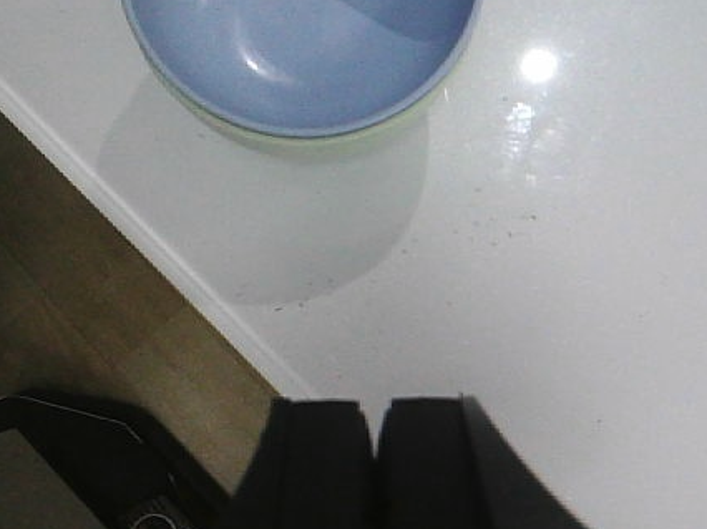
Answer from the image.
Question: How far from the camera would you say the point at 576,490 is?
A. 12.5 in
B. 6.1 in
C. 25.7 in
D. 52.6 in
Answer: A. 12.5 in

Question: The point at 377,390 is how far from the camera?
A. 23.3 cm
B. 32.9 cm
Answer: B. 32.9 cm

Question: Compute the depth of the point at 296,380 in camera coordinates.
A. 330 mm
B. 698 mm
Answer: A. 330 mm

